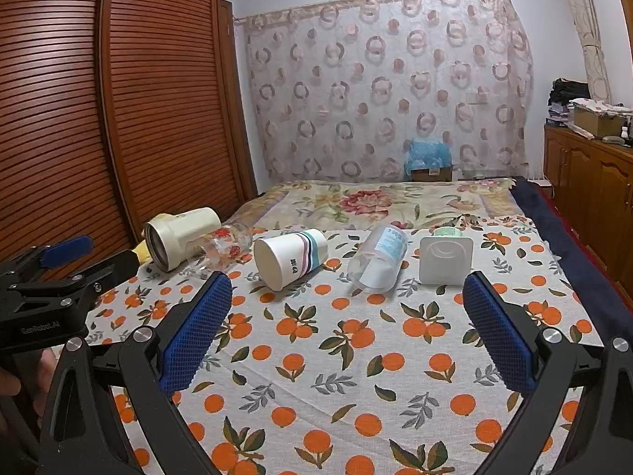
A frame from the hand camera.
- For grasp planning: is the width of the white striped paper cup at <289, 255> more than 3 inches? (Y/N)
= N
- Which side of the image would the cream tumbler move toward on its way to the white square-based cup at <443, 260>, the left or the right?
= right
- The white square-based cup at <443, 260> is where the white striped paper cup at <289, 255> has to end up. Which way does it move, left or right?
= right
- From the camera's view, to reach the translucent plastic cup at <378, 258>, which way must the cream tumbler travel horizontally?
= right
